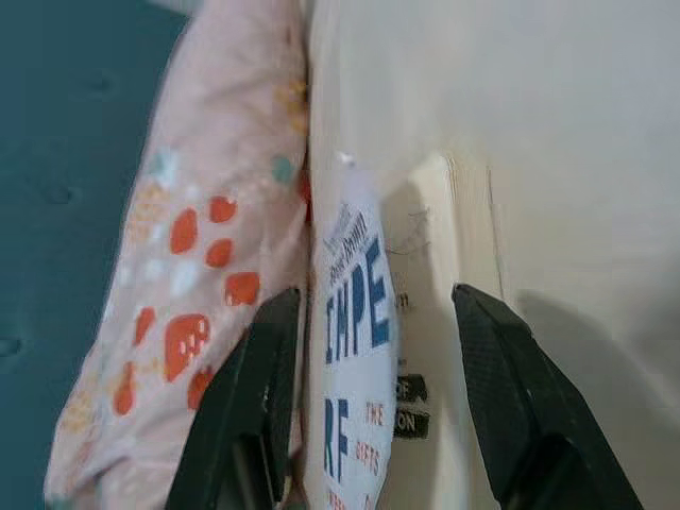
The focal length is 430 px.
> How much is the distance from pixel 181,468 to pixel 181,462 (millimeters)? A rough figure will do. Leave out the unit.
1
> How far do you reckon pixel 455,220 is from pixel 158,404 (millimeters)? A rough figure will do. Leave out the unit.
223
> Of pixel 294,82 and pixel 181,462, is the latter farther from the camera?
no
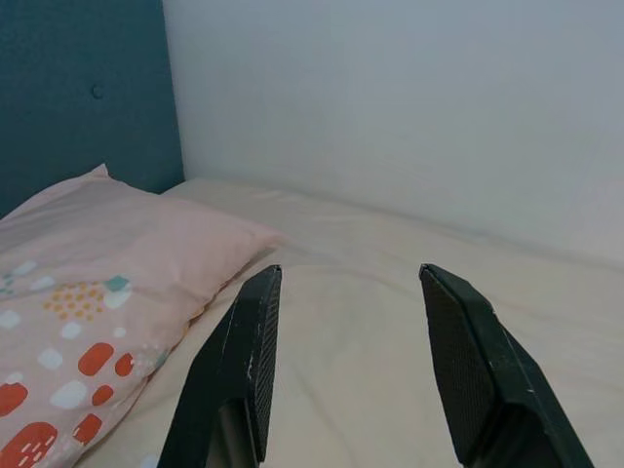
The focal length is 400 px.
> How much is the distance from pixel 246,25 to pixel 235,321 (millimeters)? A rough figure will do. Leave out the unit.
864
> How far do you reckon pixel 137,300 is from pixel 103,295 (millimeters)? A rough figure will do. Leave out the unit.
38
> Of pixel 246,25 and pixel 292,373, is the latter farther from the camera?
no
